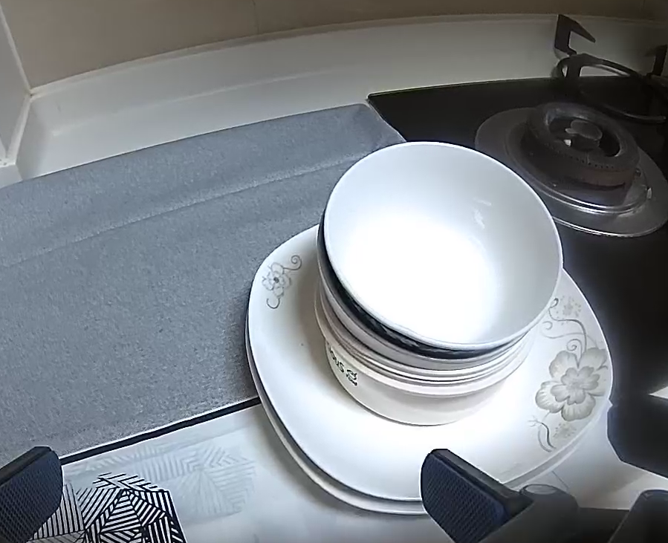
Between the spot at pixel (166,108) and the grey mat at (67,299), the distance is 11.5 inches.
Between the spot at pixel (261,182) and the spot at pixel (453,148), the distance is 9.0 inches.
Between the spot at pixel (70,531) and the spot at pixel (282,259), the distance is 8.4 inches.
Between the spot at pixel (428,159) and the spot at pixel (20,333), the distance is 12.2 inches.
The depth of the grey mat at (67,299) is 15.2 inches.
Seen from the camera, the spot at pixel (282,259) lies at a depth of 14.0 inches.
